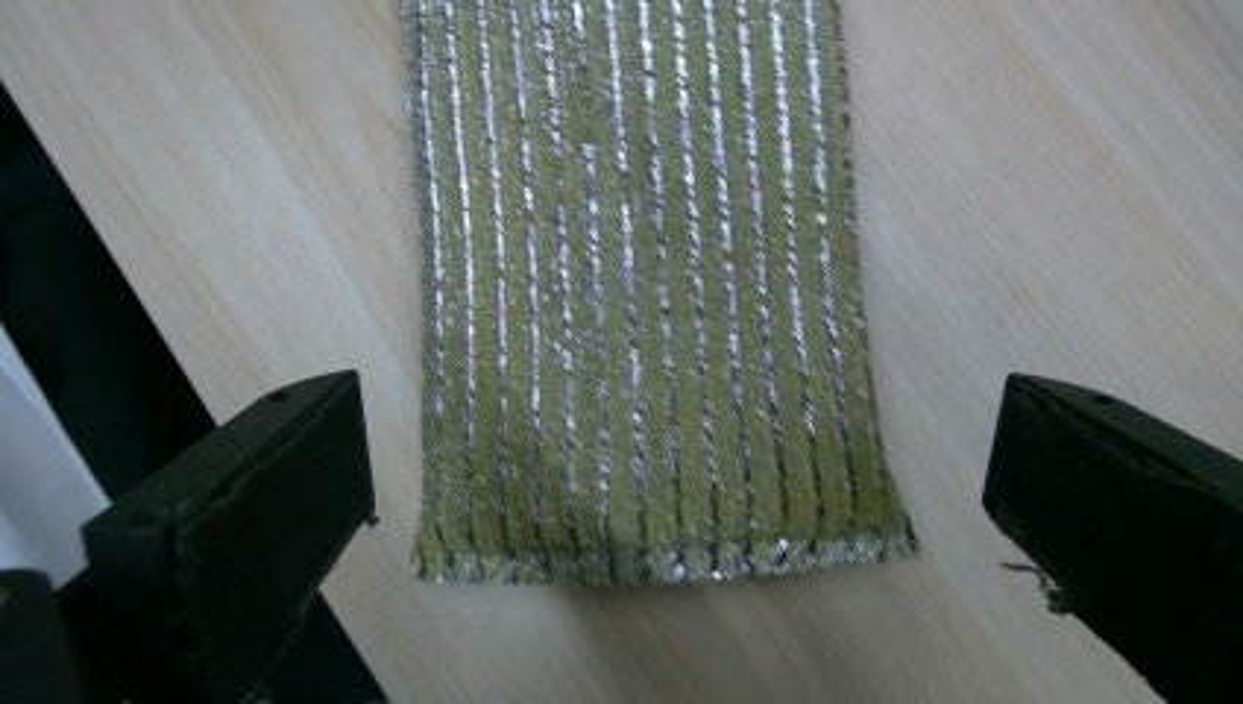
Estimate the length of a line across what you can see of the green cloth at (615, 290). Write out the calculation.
Physical size ~ 9.2 cm
Endpoints: (426, 294), (857, 285)
Apparent size = sqrt((857 - 426)**2 + (294 - 285)**2) = 431 px
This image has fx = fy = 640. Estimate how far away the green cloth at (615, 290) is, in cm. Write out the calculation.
Depth = focal length * physical size / apparent size = 640 * 9.2 / 431 = 13.7 cm
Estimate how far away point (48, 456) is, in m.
0.140
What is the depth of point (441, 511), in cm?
13.2
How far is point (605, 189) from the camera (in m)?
0.136
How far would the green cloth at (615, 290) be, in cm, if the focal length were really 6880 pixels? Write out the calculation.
Depth = focal length * physical size / apparent size = 6880 * 9.2 / 431 = 146.9 cm
